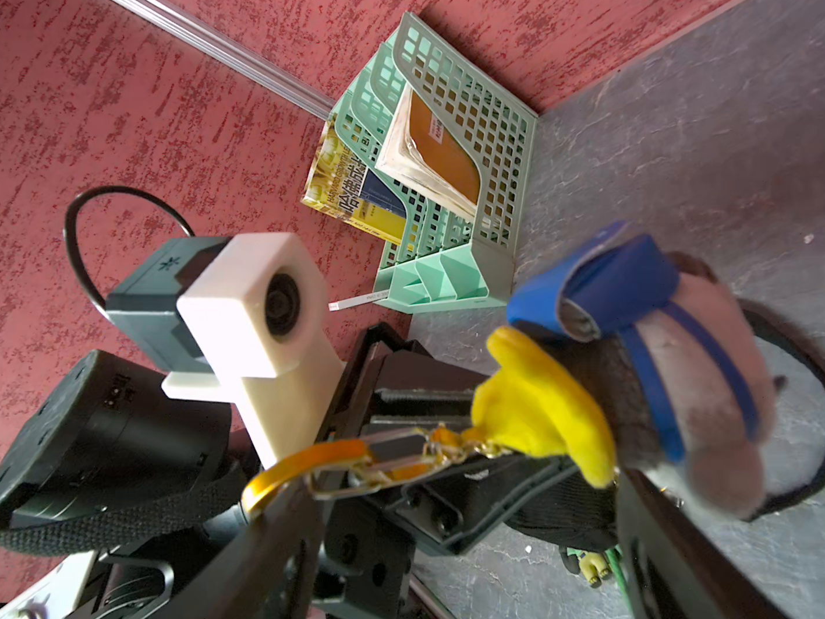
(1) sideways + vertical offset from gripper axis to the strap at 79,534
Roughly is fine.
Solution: 15 cm to the left, 6 cm down
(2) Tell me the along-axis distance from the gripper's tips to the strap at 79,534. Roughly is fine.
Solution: 3 cm
